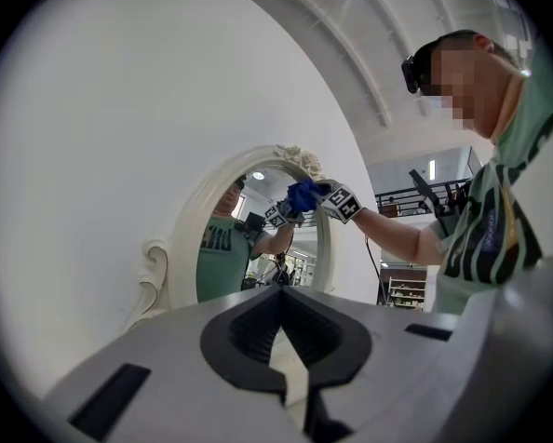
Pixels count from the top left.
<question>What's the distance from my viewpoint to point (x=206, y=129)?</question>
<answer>271mm.</answer>
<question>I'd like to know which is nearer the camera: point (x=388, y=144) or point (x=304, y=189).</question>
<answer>The closer one is point (x=304, y=189).</answer>
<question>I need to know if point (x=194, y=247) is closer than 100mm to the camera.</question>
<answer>No.</answer>
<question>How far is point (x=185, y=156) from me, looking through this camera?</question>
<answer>I'd say 243mm.</answer>
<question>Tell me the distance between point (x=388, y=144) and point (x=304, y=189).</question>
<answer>It comes to 5550mm.</answer>
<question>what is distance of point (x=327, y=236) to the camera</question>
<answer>550mm.</answer>
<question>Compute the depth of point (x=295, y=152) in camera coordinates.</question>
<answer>Approximately 415mm.</answer>
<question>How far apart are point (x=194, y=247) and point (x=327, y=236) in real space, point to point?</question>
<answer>Looks like 477mm.</answer>
